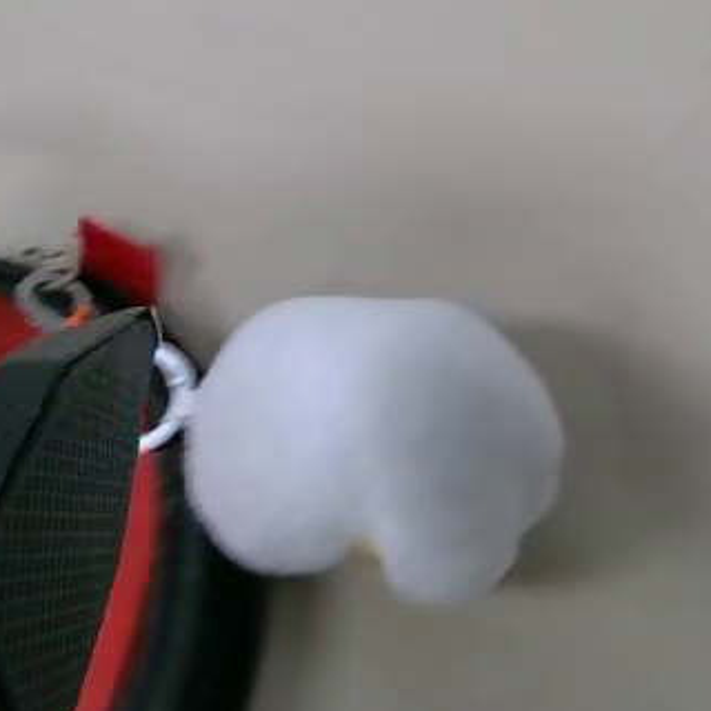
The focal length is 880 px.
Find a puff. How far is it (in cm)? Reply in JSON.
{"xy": [376, 441], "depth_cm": 12.8}
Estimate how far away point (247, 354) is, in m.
0.14
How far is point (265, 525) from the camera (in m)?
0.13
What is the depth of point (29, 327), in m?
0.19
